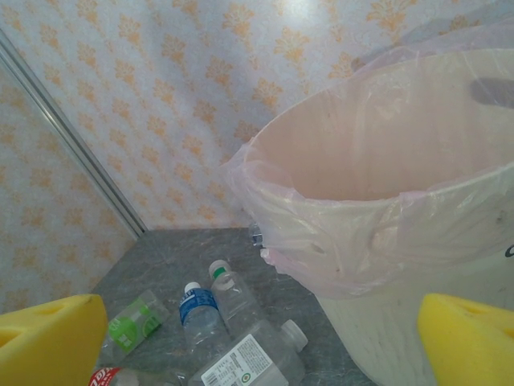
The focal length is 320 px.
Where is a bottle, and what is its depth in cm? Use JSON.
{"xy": [207, 339], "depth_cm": 45.6}
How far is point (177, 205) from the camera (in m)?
0.84
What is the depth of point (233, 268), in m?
0.65
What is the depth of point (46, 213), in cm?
76.7
